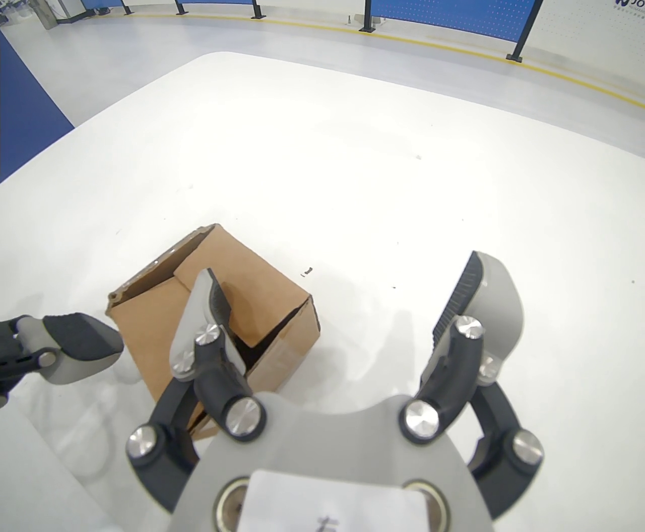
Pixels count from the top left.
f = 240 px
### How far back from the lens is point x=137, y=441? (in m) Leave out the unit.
0.062

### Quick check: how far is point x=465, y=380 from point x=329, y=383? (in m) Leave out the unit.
0.124

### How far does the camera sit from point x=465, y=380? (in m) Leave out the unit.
0.068

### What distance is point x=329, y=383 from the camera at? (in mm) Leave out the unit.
171

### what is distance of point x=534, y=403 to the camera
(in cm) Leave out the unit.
16.4

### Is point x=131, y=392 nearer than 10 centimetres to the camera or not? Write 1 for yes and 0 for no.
0

